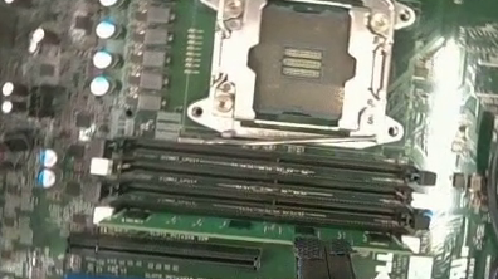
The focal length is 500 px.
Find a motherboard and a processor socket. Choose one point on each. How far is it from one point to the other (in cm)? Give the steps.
Motherboard: pixel (255, 62), depth ≈ 23.6 cm
Processor socket: pixel (302, 49), depth ≈ 23.7 cm
Difference in the image plane ≈ 2.3 cm
Depth difference = 23.7 − 23.6 = 0.1 cm
Total distance = √(difference in the image plane² + depth difference²) = √(2.3² + 0.1²) = 2.3 cm
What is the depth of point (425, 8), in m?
0.24
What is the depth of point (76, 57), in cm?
23.7
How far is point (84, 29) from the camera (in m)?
0.24
